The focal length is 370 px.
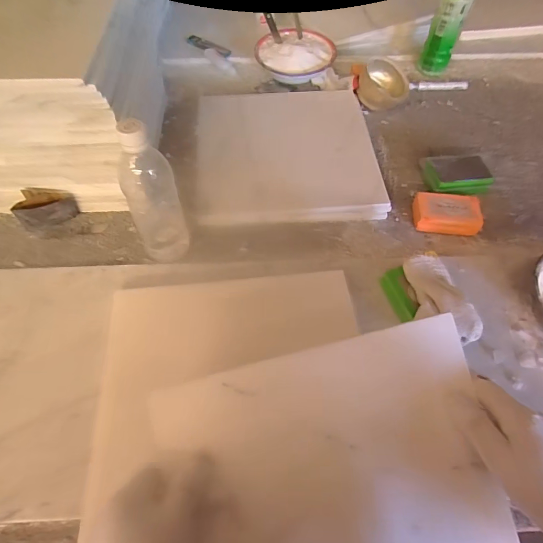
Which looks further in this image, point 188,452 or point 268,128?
point 268,128

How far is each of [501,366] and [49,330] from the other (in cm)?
57.6

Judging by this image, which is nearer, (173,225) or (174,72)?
(173,225)

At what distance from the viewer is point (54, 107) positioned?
0.444 m

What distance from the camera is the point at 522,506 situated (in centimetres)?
29.9

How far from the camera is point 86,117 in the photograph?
0.457 m

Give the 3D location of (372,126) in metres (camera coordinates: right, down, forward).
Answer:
(0.204, -0.293, 0.738)

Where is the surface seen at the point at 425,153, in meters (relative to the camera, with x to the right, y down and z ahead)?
(0.284, -0.217, 0.675)

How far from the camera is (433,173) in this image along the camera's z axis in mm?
595

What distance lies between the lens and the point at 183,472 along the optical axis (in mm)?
311

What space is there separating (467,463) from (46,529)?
1.364 ft

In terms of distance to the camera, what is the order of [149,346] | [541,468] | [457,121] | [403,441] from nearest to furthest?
[541,468] < [403,441] < [149,346] < [457,121]

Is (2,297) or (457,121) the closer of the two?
(2,297)

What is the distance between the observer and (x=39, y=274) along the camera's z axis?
0.510 meters

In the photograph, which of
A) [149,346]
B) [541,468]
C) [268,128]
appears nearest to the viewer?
[541,468]

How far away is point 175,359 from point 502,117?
760mm

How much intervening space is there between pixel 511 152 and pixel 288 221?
0.451m

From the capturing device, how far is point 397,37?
2.759ft

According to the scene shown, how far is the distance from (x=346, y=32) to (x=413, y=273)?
2.156ft

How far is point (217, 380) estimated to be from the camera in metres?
0.342

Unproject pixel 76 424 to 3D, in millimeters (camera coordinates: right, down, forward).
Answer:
(-218, 172, 411)

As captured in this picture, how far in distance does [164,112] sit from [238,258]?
0.378m

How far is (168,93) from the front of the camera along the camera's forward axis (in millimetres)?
730
